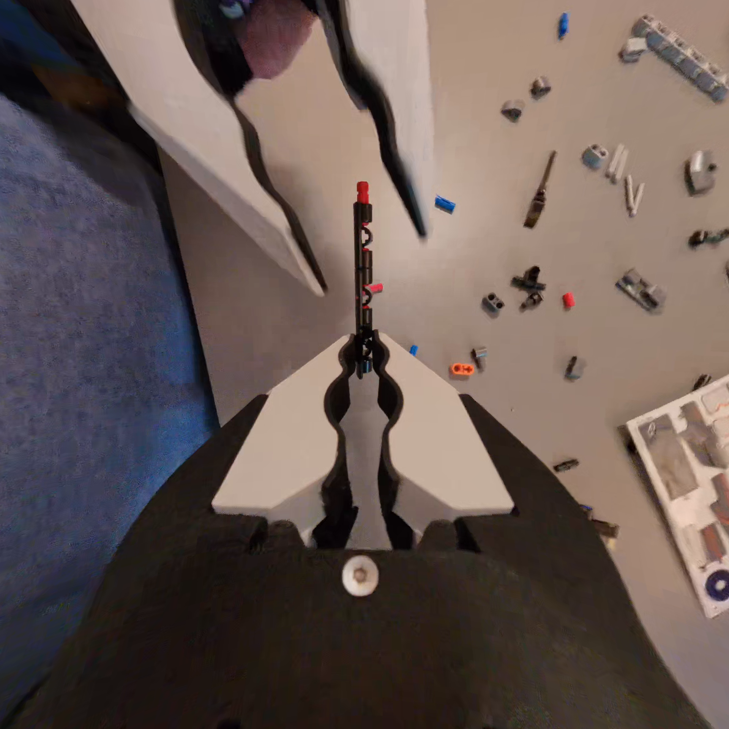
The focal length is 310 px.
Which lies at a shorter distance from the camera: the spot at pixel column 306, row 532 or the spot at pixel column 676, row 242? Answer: the spot at pixel column 306, row 532
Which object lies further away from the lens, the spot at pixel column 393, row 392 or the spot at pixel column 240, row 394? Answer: the spot at pixel column 240, row 394
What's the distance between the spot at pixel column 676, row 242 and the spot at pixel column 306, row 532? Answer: about 31.8 cm
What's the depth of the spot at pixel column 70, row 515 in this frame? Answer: about 14.0 cm
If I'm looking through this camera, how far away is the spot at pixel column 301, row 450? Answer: about 7.6 cm
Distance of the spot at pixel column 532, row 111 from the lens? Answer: about 23.1 cm
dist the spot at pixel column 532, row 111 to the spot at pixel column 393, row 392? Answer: about 26.7 cm
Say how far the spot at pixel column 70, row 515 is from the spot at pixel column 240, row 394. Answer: about 10.4 cm
